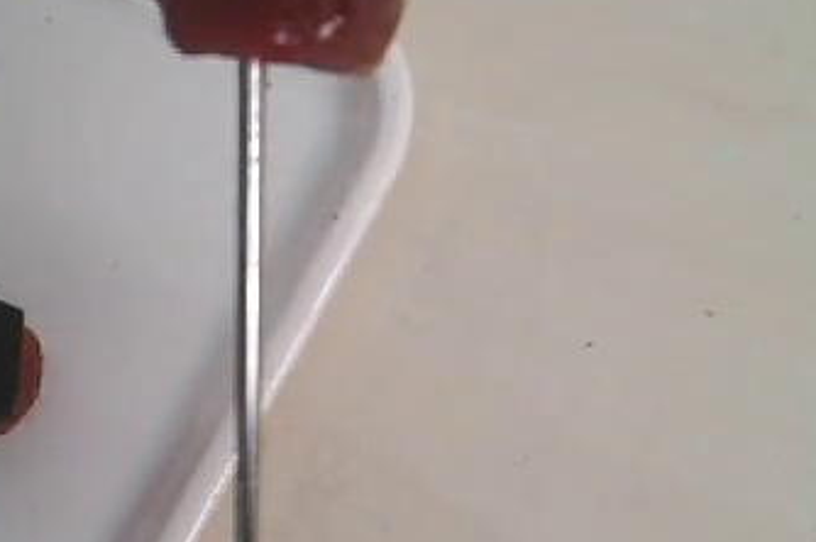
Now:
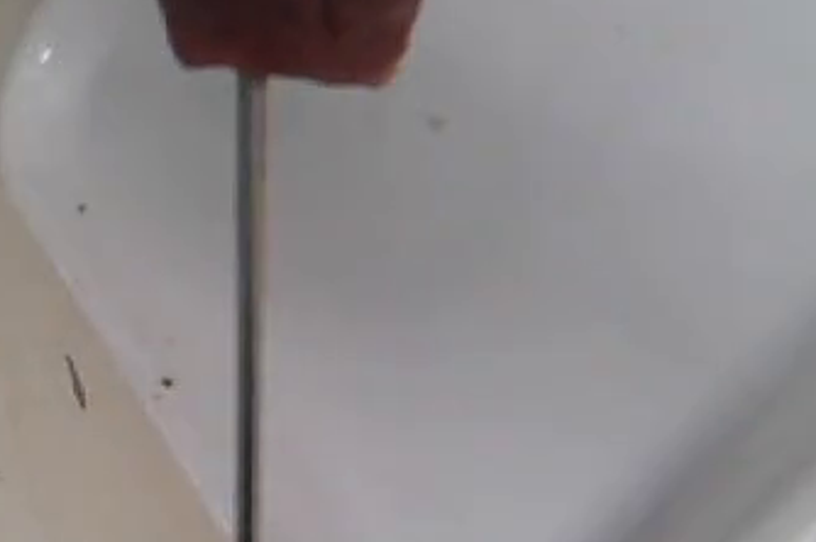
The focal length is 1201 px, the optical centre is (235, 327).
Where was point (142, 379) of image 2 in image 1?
out of view
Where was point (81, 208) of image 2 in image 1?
out of view
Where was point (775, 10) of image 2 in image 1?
out of view
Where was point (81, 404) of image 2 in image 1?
out of view
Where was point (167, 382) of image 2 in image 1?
out of view
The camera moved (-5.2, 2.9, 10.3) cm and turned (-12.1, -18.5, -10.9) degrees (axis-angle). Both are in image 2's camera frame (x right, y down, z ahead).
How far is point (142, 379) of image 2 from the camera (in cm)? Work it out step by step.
In image 1: out of view, so can't triangulate
Depth by eye ≈ 23.6 cm
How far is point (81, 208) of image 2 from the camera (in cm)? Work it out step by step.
In image 1: out of view, so can't triangulate
Depth by eye ≈ 26.2 cm
